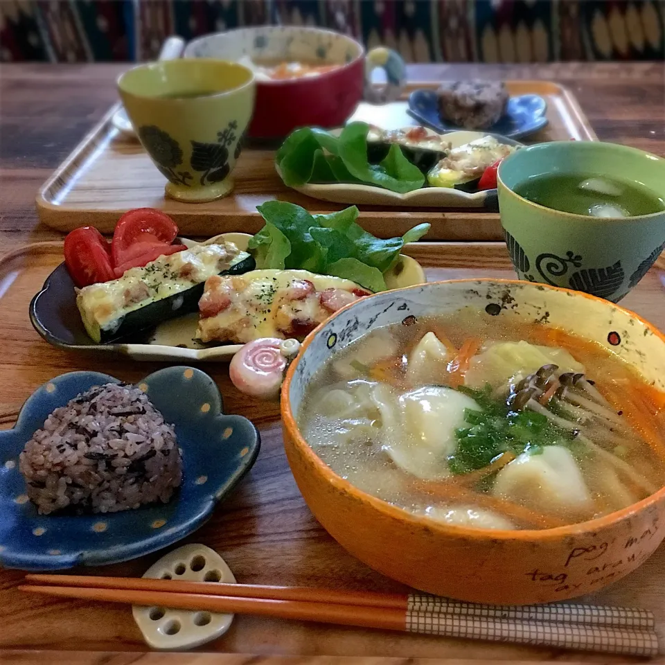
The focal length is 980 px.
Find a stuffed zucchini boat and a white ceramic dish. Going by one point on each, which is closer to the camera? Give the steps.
Stuffed zucchini boat: at (156, 289), depth ≈ 50.7 cm
White ceramic dish: at (415, 196), depth ≈ 59.3 cm
Comparison: 50.7 < 59.3
Answer: stuffed zucchini boat
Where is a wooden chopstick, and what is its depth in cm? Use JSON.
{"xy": [387, 619], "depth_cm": 37.8}
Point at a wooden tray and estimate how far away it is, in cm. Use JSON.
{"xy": [257, 181], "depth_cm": 64.8}
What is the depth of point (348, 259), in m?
0.53
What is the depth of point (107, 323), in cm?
48.8
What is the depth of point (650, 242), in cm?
45.2
